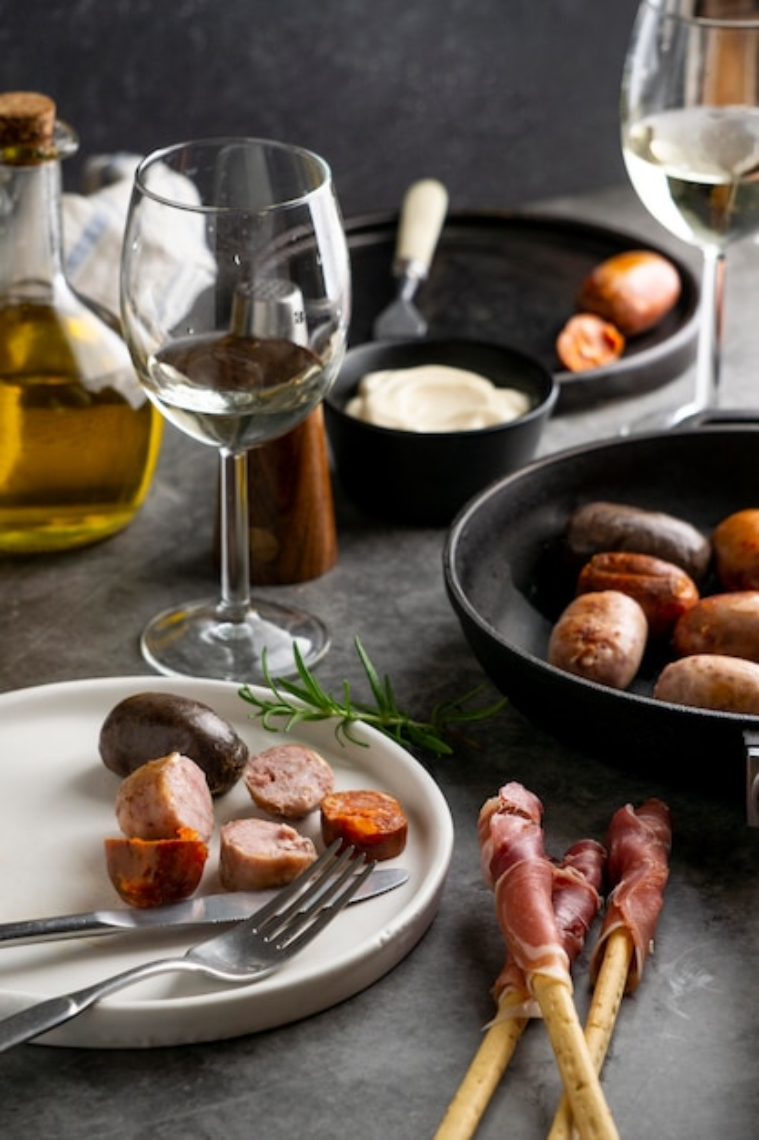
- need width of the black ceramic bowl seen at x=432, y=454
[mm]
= 99
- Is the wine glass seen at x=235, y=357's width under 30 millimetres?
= nope
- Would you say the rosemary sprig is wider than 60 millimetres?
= nope
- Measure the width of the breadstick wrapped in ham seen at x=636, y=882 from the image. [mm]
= 18
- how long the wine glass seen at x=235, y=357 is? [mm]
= 193
